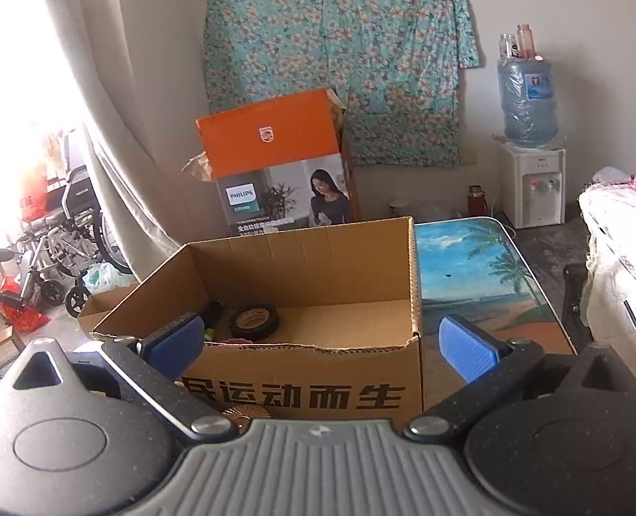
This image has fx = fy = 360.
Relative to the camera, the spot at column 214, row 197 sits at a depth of 68.7 inches.
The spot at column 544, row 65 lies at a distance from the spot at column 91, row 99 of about 72.8 inches.
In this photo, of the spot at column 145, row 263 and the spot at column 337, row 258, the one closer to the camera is the spot at column 337, row 258.
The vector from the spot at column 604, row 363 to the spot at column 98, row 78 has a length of 65.6 inches.
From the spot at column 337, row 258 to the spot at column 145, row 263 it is 53.5 inches.
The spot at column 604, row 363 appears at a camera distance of 2.6 inches.
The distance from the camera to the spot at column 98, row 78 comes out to 47.0 inches.
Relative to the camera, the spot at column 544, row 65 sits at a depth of 46.2 inches.
